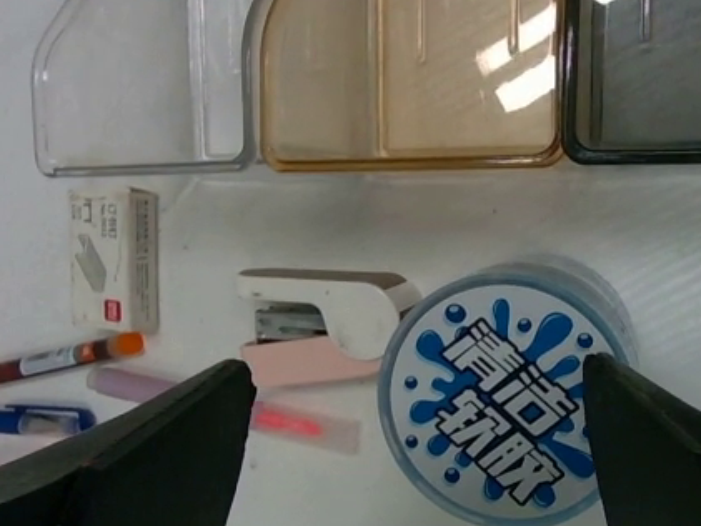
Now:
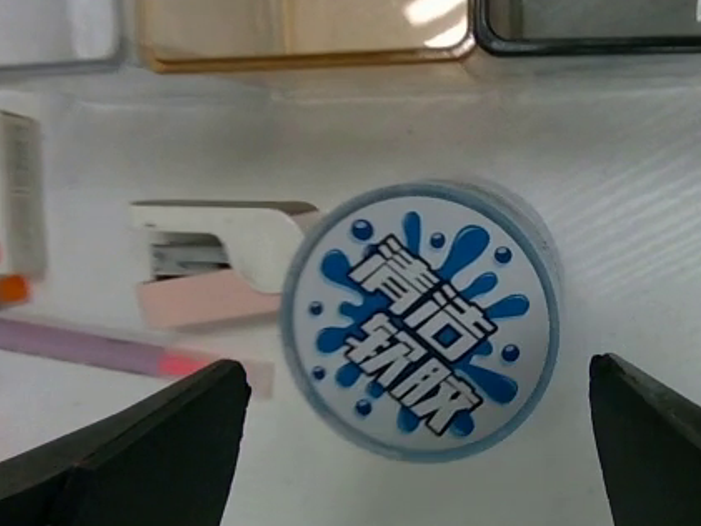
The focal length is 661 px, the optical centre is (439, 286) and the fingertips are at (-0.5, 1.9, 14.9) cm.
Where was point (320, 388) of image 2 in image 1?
[412, 456]
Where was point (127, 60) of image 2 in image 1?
[252, 160]
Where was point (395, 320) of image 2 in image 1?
[483, 396]
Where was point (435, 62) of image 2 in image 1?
[524, 167]
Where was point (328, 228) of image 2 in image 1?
[425, 311]
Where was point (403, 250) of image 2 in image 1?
[492, 332]
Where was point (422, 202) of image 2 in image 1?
[510, 290]
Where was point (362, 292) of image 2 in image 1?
[453, 369]
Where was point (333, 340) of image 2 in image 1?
[426, 412]
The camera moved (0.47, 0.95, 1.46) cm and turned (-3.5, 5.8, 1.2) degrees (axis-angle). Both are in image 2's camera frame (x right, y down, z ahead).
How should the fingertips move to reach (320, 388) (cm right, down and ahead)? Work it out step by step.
Match in image 1: (412, 456)
Lens distortion: small
With the camera's turn undone = (412, 456) rotated by (3.5, -5.8, -1.2) degrees = (348, 416)
Parallax in x = 348 - 320 = 28 px
Pixels from centre = 348 - 439 = -91 px
Depth = (focal length * move right - pixels from centre * move ahead) / parallax = (661 * 0.47 - (-91) * 1.46) / 28 = (310.67 - (-132.86)) / 28 = 443.53 / 28 = 15.8 cm
Right of the camera = (x - centre x) * depth / focal length = (320 - 439) * 15.8 / 661 = -2.8 cm
Down from the camera = (y - centre y) * depth / focal length = (388 - 286) * 15.8 / 661 = 2.4 cm
Offset = (right, down, depth) - fingertips = (-2.8, 2.4, 15.8) - (-0.5, 1.9, 14.9) = (-2.3, 0.5, 0.9) cm
Between the fingers? maybe
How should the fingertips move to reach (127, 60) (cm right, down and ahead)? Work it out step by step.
Match in image 1: (252, 160)
Lens distortion: small
With the camera's turn undone = (252, 160) rotated by (3.5, -5.8, -1.2) degrees = (171, 117)
Parallax in y = 117 - 60 = 57 px
Pixels from centre = 117 - 286 = -169 px
Depth = (focal length * move down - pixels from centre * move ahead) / parallax = (661 * 0.95 - (-169) * 1.46) / 57 = (627.95 - (-246.74)) / 57 = 874.69 / 57 = 15.3 cm
Right of the camera = (x - centre x) * depth / focal length = (127 - 439) * 15.3 / 661 = -7.2 cm
Down from the camera = (y - centre y) * depth / focal length = (60 - 286) * 15.3 / 661 = -5.2 cm
Offset = (right, down, depth) - fingertips = (-7.2, -5.2, 15.3) - (-0.5, 1.9, 14.9) = (-6.7, -7.1, 0.4) cm
Between the fingers? no
